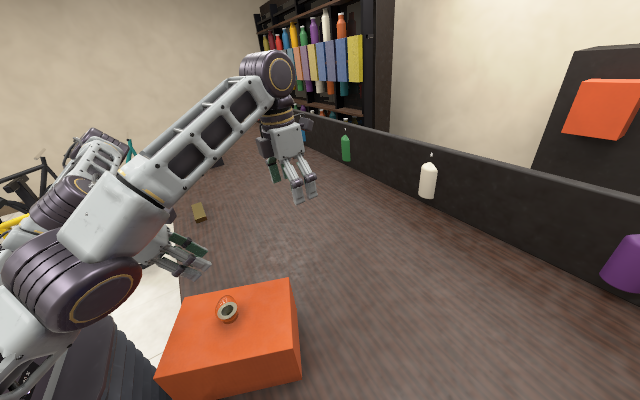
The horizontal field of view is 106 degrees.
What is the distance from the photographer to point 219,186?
176.2cm

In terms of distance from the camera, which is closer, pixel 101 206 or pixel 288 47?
pixel 101 206

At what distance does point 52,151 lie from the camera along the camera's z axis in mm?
4039

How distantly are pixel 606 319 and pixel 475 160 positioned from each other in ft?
2.020

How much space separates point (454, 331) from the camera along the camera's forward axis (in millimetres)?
718

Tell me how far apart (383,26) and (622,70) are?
179.9 centimetres

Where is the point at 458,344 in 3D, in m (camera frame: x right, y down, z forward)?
(0.395, 0.412, 0.686)

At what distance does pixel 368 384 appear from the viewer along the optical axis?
2.057 feet

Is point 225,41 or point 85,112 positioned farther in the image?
point 225,41

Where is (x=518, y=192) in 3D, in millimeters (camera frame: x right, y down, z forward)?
(732, -28, 889)

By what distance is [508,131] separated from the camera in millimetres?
2334

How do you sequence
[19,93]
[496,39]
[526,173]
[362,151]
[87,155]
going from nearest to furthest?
[87,155], [526,173], [362,151], [496,39], [19,93]

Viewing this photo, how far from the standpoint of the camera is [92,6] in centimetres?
364.1

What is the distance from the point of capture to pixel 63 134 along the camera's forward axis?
4026mm

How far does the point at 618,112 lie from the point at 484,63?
1.283 metres

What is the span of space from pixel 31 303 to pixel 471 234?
1.268 metres

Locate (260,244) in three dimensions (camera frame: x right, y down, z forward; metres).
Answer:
(-0.285, 0.213, 1.153)

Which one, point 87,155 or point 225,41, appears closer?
point 87,155

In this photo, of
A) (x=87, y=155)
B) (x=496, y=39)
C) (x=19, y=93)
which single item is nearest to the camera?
(x=87, y=155)

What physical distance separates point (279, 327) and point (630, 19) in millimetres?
2731

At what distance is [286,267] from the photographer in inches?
39.71

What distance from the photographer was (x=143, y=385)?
2.229ft

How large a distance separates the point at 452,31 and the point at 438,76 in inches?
16.61
